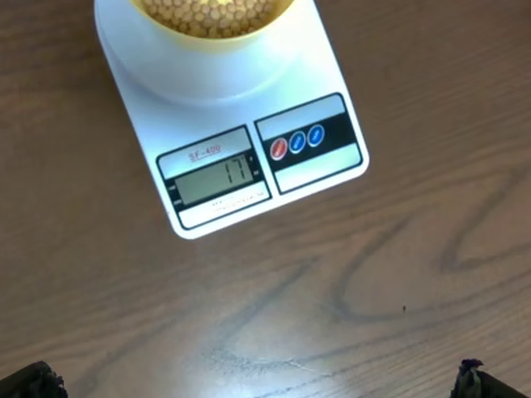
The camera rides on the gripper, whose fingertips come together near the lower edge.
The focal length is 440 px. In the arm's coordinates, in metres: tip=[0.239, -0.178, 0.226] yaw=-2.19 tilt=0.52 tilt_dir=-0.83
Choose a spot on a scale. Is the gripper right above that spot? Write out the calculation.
Scale: pixel (241, 110)
Where the gripper would land: (222, 301)
Gap right in the picture ~ 0.010 m
Gap up in the picture ~ 0.135 m
Picture right, in the arm's axes = (cos(yaw), sin(yaw)) = (cos(-2.19), sin(-2.19)) = (-0.580, -0.814)
Picture up, in the arm's axes = (-sin(yaw), cos(yaw)) = (0.814, -0.580)
Move = gap right * picture right + gap up * picture up = 0.010 * (-0.580, -0.814) + 0.135 * (0.814, -0.580) = (0.104, -0.086) m
Target = tip + move = (0.239, -0.178) + (0.104, -0.086) = (0.343, -0.264) m
Length of the move = sqrt(0.104**2 + (-0.086)**2) = 0.135 m
Lined up (within 0.02 m)? 0.135 >= 0.02, so no
